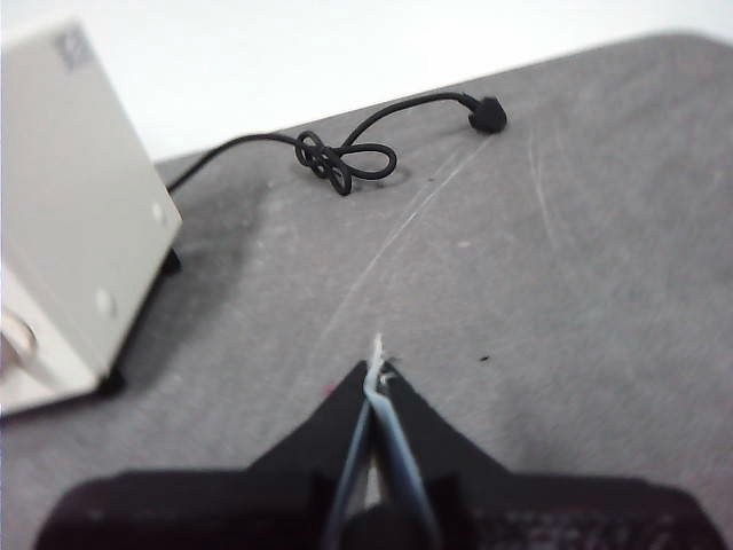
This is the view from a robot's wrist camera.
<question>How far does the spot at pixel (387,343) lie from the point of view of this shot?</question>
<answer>about 31.6 centimeters</answer>
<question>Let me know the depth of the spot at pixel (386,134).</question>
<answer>about 60.7 centimeters</answer>
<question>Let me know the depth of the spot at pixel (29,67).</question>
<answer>about 30.7 centimeters</answer>
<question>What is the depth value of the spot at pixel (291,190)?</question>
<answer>about 54.7 centimeters</answer>
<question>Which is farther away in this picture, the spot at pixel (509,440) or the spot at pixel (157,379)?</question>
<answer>the spot at pixel (157,379)</answer>
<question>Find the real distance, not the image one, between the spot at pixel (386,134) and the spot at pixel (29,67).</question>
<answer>about 37.4 centimeters</answer>
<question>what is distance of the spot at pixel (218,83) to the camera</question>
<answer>about 69.0 centimeters</answer>
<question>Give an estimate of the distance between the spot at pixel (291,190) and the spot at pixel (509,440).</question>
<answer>about 38.0 centimeters</answer>
